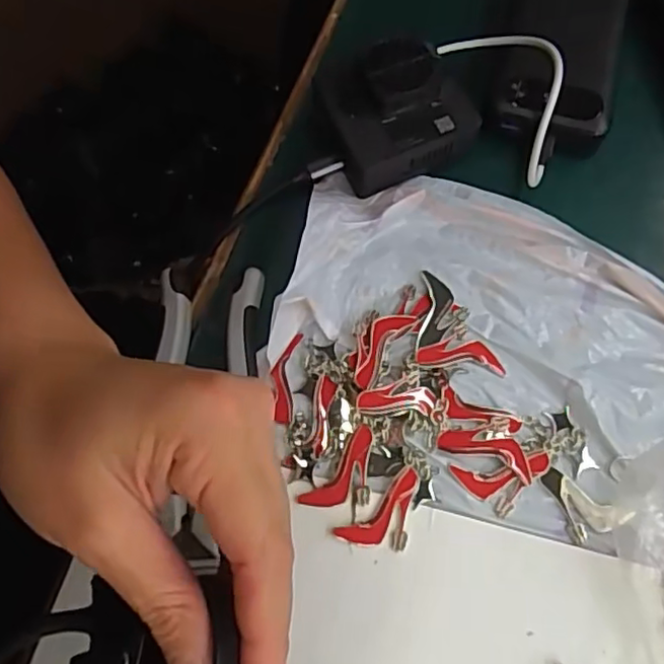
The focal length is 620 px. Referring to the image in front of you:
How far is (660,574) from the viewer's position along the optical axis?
0.286 meters

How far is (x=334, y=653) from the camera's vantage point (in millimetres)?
285

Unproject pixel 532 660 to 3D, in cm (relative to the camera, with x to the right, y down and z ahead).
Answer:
(8.8, 13.9, 28.0)

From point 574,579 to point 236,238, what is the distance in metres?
0.243

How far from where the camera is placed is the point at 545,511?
30.1 centimetres

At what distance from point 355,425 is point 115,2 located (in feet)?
2.849

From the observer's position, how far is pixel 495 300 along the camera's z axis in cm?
33.3

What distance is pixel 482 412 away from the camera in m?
0.312

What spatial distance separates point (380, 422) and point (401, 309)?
0.207 feet

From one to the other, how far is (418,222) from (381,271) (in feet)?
0.117

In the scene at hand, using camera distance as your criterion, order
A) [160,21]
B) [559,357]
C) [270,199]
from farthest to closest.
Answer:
[160,21] → [270,199] → [559,357]

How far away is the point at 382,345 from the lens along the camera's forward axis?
0.323m

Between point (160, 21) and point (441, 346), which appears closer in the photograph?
point (441, 346)

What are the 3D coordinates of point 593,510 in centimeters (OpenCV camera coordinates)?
(12.5, 8.2, 29.9)

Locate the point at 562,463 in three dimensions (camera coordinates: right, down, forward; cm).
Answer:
(11.3, 6.2, 30.5)

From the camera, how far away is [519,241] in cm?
34.0

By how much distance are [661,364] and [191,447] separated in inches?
10.11

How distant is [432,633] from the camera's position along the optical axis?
286mm

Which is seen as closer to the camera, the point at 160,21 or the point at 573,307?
the point at 573,307

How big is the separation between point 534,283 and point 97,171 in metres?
0.600

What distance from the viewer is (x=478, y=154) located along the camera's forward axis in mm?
361

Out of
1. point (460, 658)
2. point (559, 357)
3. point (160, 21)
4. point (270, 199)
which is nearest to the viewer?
point (460, 658)

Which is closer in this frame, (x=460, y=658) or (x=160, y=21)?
(x=460, y=658)
